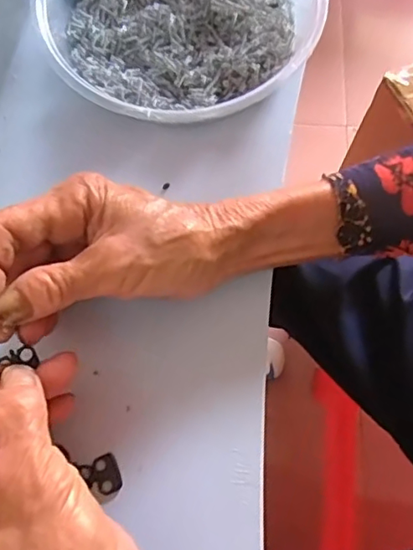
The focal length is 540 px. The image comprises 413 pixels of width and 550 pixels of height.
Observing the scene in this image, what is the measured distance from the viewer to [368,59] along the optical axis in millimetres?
1635

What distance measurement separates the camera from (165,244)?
0.850 ft

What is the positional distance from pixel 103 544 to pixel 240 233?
145 millimetres

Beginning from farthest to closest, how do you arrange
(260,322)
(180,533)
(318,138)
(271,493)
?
1. (318,138)
2. (271,493)
3. (260,322)
4. (180,533)

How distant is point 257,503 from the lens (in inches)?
11.41

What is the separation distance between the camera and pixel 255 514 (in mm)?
288

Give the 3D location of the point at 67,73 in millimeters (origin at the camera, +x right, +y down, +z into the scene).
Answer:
(-84, -121, 316)

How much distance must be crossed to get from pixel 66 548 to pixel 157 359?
11.8cm

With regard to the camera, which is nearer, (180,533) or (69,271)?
(69,271)

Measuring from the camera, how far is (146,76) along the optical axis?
35.0cm

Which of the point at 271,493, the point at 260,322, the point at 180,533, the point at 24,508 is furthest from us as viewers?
the point at 271,493

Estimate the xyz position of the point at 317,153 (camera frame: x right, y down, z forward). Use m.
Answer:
(0.240, -0.263, 1.155)

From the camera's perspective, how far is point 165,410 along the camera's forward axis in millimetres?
305

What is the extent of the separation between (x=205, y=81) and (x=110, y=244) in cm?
14.7

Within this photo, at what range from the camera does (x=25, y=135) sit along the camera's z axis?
0.349 metres

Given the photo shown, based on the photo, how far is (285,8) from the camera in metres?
0.362

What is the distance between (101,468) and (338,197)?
0.187 metres

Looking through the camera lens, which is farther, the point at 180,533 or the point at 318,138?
the point at 318,138

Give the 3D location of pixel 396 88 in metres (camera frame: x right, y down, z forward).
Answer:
(0.233, -0.228, 0.641)

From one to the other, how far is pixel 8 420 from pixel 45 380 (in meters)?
0.034

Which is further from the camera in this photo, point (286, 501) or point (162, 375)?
point (286, 501)

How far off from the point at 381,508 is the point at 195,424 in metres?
0.774

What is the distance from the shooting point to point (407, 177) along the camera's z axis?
0.957 feet
